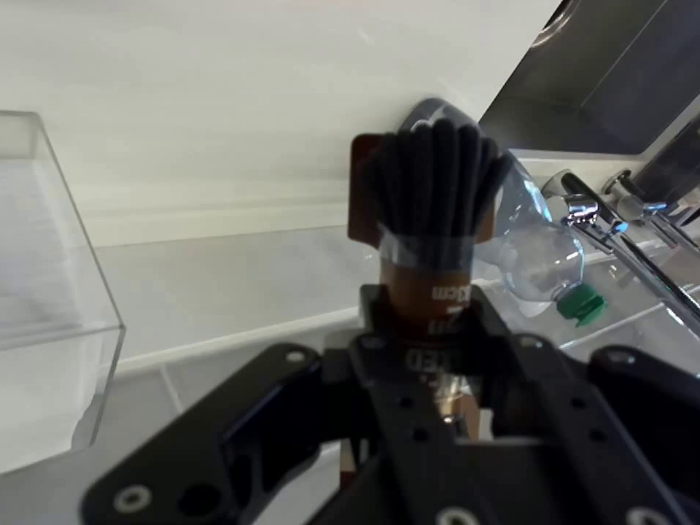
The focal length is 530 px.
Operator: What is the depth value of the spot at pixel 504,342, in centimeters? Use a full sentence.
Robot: The camera sees the spot at pixel 504,342 at a depth of 12.8 centimeters.
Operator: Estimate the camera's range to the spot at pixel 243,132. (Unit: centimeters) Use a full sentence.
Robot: The camera is separated from the spot at pixel 243,132 by 39.7 centimeters.
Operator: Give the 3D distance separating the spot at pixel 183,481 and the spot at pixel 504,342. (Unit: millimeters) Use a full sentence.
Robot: As the crow flies, the spot at pixel 183,481 to the spot at pixel 504,342 is 79 millimeters.
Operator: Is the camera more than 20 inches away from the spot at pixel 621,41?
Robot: yes
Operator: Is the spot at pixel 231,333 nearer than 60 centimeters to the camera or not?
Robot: yes
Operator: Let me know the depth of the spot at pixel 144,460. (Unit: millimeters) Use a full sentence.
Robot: From the viewpoint of this photo, the spot at pixel 144,460 is 86 millimeters away.
